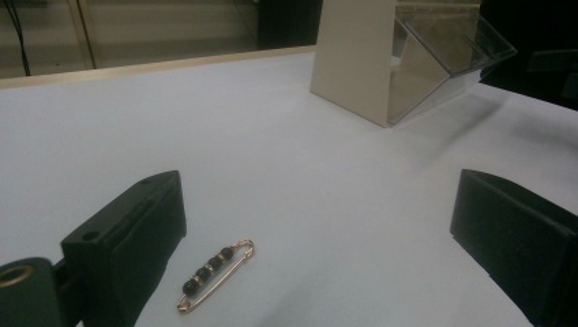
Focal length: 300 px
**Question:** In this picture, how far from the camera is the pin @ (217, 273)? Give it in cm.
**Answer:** 16.9

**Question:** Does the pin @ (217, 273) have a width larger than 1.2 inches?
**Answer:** no

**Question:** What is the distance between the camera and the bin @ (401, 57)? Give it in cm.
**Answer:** 31.8

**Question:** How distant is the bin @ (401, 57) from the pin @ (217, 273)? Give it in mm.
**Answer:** 283

